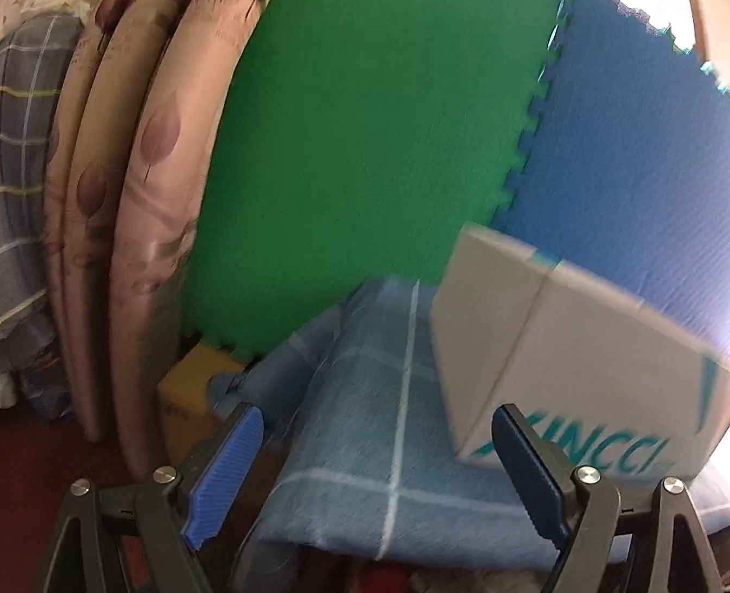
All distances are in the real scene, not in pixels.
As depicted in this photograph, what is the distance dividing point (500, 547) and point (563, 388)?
0.299ft

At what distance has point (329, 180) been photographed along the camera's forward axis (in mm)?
544

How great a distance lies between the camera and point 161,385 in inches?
19.02

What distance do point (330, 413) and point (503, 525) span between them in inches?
4.81

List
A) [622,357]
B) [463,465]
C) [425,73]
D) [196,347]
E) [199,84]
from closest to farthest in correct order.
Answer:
1. [622,357]
2. [463,465]
3. [199,84]
4. [425,73]
5. [196,347]

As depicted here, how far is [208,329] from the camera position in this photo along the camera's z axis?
64.3 centimetres

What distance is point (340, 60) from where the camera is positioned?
0.47m

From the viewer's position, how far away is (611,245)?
525 millimetres

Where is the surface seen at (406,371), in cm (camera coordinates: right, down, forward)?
(3.3, 6.0, 25.9)

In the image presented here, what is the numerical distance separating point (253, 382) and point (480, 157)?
51.3 cm

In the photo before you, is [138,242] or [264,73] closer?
[138,242]

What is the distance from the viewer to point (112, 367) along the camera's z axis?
1.315ft

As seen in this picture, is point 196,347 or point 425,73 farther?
point 196,347

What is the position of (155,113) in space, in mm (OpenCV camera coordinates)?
(-256, -225, 299)

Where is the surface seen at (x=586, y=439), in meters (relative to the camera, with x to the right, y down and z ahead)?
(0.139, 0.088, 0.160)

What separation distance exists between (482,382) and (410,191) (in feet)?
1.41

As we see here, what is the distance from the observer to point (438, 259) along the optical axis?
1.863 feet

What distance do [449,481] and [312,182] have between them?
508 millimetres

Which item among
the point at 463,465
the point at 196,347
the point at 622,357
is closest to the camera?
the point at 622,357

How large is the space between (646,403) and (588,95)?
59.0 centimetres

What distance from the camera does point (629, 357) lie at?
0.14 metres

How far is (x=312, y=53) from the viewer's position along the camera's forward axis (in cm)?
47.0
